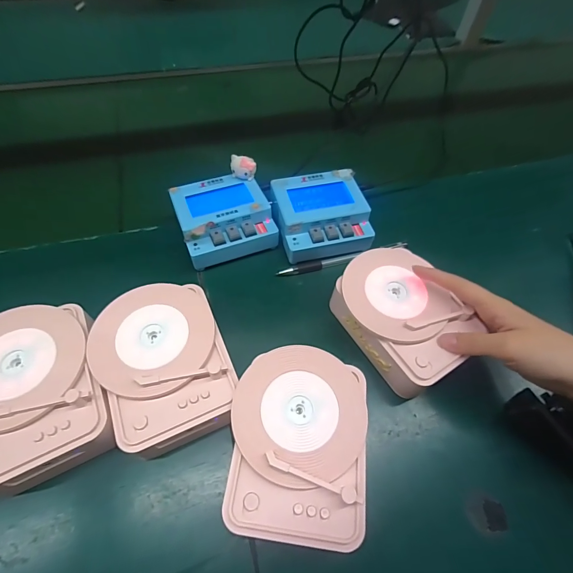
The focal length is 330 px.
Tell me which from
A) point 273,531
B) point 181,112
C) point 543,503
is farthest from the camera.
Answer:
point 181,112

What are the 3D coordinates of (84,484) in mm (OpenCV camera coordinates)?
(-160, 157, 266)

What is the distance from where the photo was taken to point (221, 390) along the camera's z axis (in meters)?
0.27

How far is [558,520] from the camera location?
259mm

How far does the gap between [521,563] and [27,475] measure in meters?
0.36

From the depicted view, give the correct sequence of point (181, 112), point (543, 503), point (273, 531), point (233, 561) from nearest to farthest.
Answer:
point (273, 531) < point (233, 561) < point (543, 503) < point (181, 112)

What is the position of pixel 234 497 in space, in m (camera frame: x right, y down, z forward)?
(-0.035, 0.143, 0.228)

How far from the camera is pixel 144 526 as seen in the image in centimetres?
25.1

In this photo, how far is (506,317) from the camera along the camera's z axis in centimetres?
27.2

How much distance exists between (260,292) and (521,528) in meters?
0.30

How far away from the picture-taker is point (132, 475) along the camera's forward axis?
0.885 feet

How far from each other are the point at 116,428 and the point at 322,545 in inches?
6.50

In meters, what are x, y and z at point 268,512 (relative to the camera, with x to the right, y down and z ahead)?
(-0.012, 0.151, 0.224)

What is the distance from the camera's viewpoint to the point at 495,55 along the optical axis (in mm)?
797

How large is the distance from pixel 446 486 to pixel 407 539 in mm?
52

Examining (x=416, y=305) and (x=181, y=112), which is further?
(x=181, y=112)

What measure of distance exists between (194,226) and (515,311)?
1.008 feet

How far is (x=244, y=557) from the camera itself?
0.795 ft

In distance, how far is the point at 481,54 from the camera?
0.78 meters

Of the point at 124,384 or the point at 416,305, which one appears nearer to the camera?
the point at 124,384

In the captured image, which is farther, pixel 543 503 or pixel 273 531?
pixel 543 503

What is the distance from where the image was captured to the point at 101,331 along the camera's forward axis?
0.921 ft

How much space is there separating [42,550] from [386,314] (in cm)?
32.0
